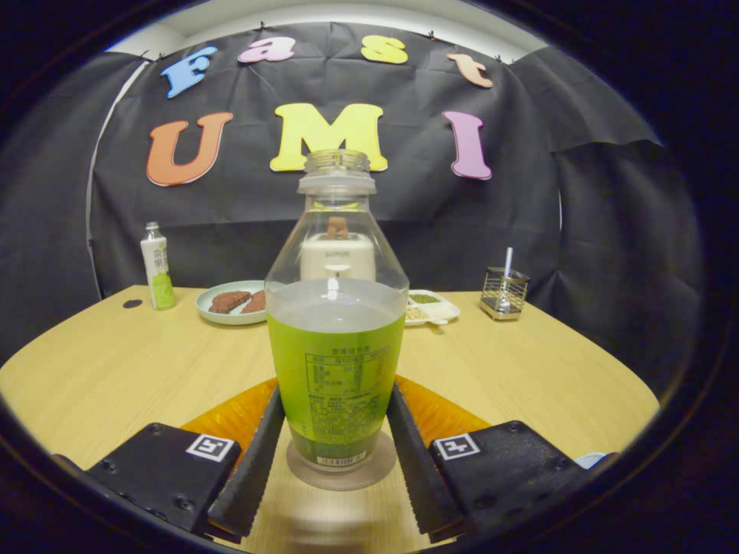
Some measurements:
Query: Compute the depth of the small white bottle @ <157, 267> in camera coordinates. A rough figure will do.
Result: The small white bottle @ <157, 267> sits about 37 cm away.
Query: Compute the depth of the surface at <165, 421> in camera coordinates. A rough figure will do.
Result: The surface at <165, 421> sits about 13 cm away.
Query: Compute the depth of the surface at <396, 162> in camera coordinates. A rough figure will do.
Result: The surface at <396, 162> sits about 63 cm away.
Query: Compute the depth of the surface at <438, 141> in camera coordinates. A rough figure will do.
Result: The surface at <438, 141> sits about 63 cm away.
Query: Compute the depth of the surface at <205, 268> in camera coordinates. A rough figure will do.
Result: The surface at <205, 268> sits about 60 cm away.
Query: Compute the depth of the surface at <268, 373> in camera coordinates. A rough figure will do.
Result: The surface at <268, 373> sits about 27 cm away.
